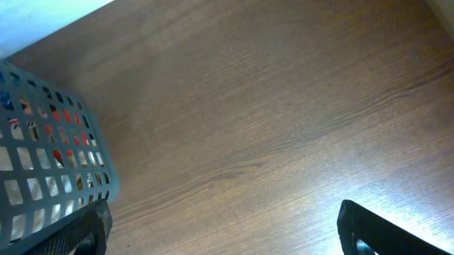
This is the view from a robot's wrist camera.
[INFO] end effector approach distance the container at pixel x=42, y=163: 0.144 m.
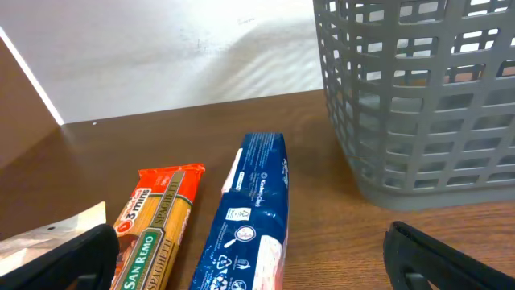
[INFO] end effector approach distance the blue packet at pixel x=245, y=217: 0.108 m.
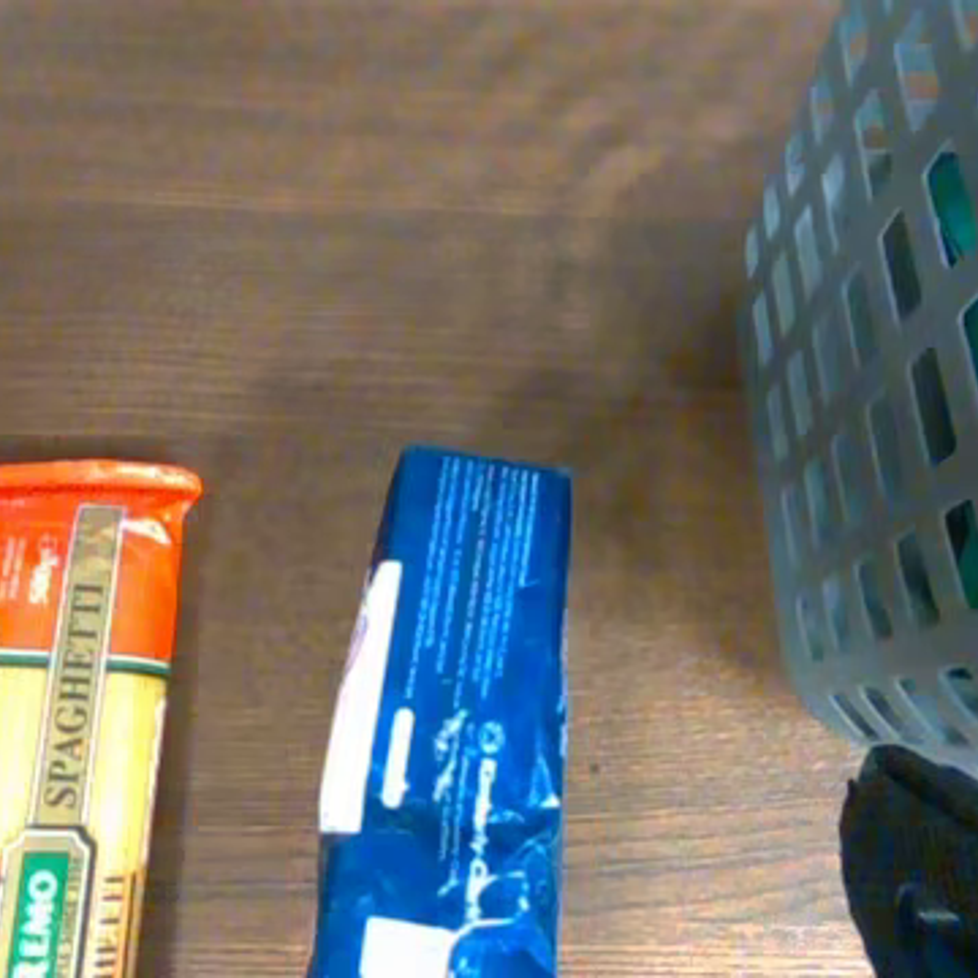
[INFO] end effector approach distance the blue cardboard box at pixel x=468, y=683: 0.121 m.
